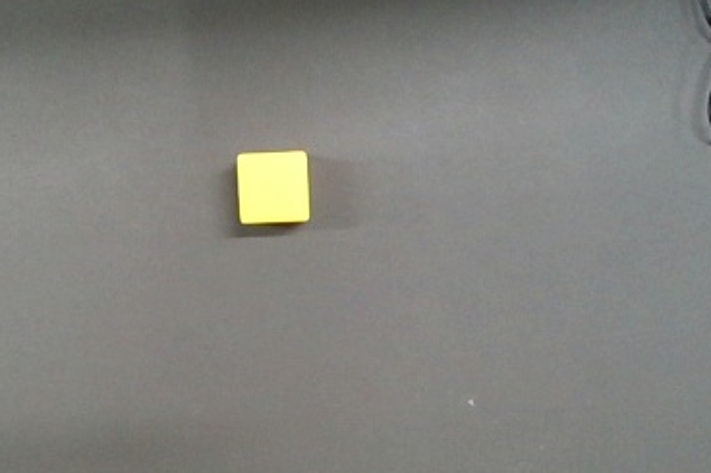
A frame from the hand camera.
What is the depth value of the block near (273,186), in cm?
53.4 centimeters
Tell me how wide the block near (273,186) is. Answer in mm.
54 millimeters
